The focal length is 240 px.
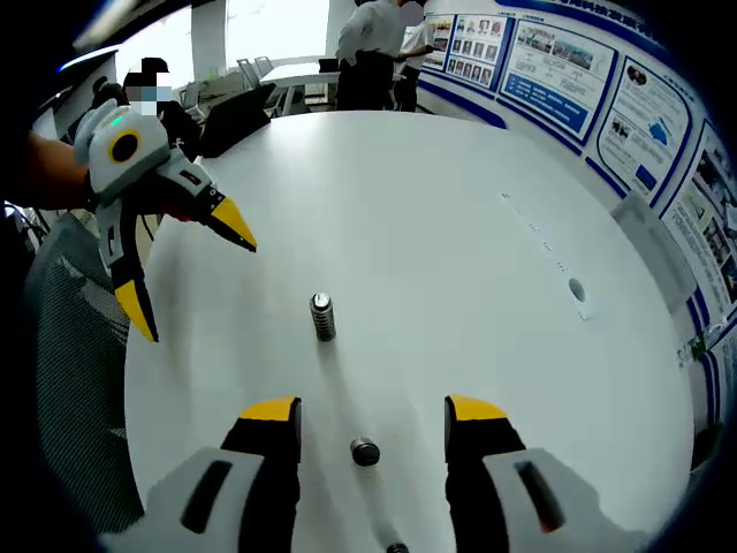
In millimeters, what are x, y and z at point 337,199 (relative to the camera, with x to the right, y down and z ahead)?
(-47, -114, 311)

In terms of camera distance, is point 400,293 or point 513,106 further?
point 513,106

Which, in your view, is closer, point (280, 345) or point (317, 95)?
point (280, 345)

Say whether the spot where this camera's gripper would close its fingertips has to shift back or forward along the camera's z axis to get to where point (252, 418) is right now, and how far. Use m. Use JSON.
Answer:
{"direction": "back", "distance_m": 0.046}

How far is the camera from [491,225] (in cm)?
31.9

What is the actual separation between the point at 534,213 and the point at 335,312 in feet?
1.302

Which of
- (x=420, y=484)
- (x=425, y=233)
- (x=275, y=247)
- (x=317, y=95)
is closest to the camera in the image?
(x=420, y=484)

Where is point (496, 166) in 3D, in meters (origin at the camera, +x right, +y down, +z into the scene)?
(0.283, -0.271, 0.456)

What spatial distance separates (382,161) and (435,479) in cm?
44.3

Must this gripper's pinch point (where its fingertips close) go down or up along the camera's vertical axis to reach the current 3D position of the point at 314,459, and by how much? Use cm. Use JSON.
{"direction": "down", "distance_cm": 6.8}

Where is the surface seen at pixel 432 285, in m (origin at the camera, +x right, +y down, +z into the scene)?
(0.061, 0.000, 0.246)

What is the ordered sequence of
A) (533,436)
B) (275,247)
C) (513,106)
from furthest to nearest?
1. (513,106)
2. (275,247)
3. (533,436)

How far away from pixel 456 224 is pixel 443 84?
11.959 feet

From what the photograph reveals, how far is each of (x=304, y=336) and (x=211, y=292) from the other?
4.58 inches

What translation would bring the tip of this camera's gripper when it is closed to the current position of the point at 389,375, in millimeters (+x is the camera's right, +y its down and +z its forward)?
(10, 12, 65)

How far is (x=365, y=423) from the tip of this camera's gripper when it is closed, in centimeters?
6.0

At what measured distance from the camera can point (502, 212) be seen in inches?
13.54

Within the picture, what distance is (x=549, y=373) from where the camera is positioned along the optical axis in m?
0.197

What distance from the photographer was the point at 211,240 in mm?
253

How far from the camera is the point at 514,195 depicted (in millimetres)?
389

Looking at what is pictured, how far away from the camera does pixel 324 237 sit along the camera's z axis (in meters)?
0.268

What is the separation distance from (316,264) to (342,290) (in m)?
0.043

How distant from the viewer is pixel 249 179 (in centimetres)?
33.3

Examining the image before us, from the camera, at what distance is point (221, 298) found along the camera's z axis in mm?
211

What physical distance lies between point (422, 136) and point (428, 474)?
0.613 m

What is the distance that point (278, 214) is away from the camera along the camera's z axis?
285mm
